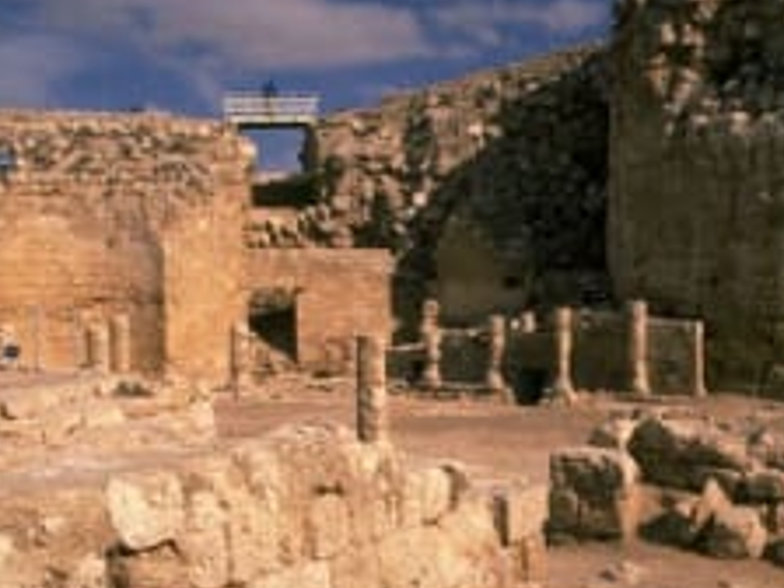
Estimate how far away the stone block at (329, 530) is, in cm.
497.7
